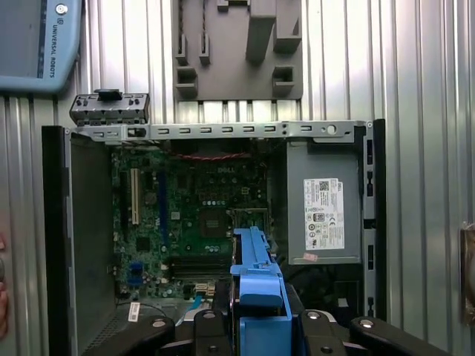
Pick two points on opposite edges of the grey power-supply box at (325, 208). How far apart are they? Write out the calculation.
True size ≈ 13.3 cm
Opposite edges: (324, 263), (327, 142)
Apparent size = √((327 - 324)² + (263 - 142)²) = 121 px
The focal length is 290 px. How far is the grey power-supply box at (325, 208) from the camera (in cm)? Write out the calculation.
Distance from the camera = focal length × true size / apparent size = 290 × 13.3 / 121 = 31.9 cm
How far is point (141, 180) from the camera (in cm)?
45.7
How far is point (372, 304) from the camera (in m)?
0.311
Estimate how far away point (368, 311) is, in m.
0.312
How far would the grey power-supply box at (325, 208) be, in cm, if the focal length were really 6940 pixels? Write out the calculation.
Distance from the camera = focal length × true size / apparent size = 6940 × 13.3 / 121 = 762.8 cm
